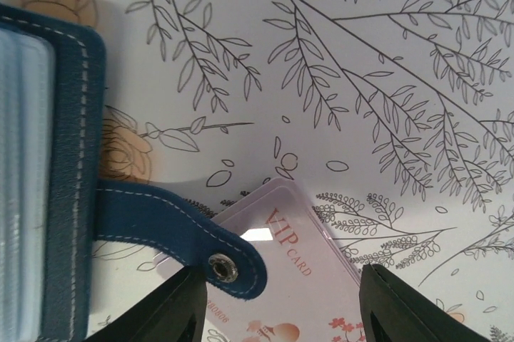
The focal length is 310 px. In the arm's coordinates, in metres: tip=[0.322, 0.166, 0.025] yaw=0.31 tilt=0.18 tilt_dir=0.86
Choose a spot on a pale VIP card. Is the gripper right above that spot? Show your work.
Pale VIP card: at (305, 308)
Spot straight below the gripper: (280, 254)
Gap right in the picture ~ 0.009 m
Gap up in the picture ~ -0.026 m
Picture right, in the arm's axes = (cos(yaw), sin(yaw)) = (cos(0.31), sin(0.31)) = (0.952, 0.305)
Picture up, in the arm's axes = (-sin(yaw), cos(yaw)) = (-0.305, 0.952)
Move = gap right * picture right + gap up * picture up = 0.009 * (0.952, 0.305) + (-0.026) * (-0.305, 0.952) = (0.016, -0.022) m
Goal = tip + move = (0.322, 0.166) + (0.016, -0.022) = (0.338, 0.144) m
Distance to move = sqrt(0.016**2 + (-0.022)**2) = 0.027 m
Lined up (within 0.02 m)? 0.027 >= 0.02, so no
